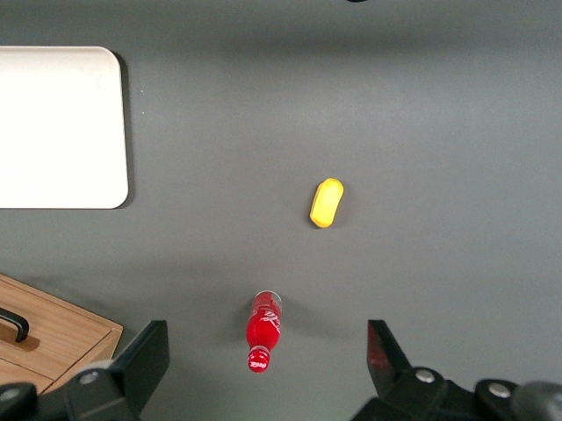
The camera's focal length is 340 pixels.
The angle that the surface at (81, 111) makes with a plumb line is 90 deg.
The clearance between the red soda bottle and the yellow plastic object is 5.7 inches.
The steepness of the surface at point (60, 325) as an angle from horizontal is 83 deg.
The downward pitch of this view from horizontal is 82 deg.
